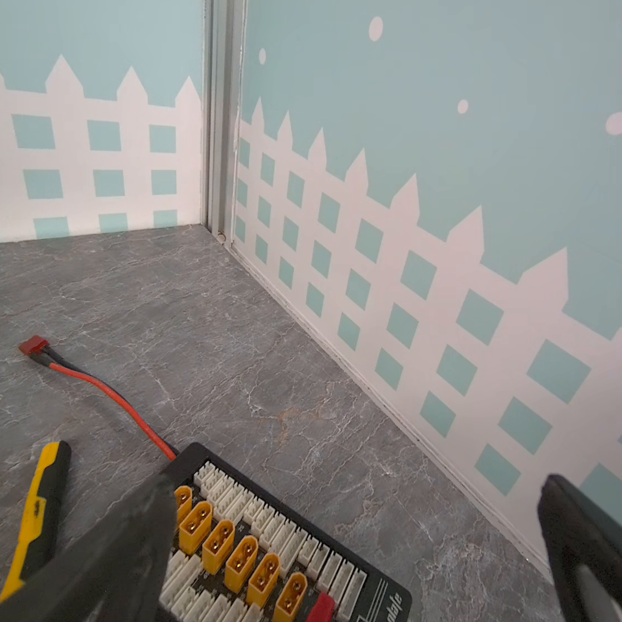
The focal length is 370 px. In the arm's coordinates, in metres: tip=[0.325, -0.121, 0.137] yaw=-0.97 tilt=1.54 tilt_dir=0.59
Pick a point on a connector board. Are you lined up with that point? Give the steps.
Connector board: at (272, 548)
Going straight down, the gripper lands: below the image
Offset right in the image ≈ -0.023 m
Offset up in the image ≈ 0.050 m
Image right, in the arm's axes = (cos(yaw), sin(yaw)) = (cos(-0.97), sin(-0.97)) = (0.565, -0.825)
Image up, in the arm's axes = (-sin(yaw), cos(yaw)) = (0.825, 0.565)
Move = offset right × image right + offset up × image up = -0.023 × (0.565, -0.825) + 0.050 × (0.825, 0.565) = (0.028, 0.047) m
New position = tip + move = (0.325, -0.121) + (0.028, 0.047) = (0.353, -0.074) m
Length of the move = √(0.028² + 0.047²) = 0.055 m
Lined up (within 0.02 m)? 0.055 ≥ 0.02, so no
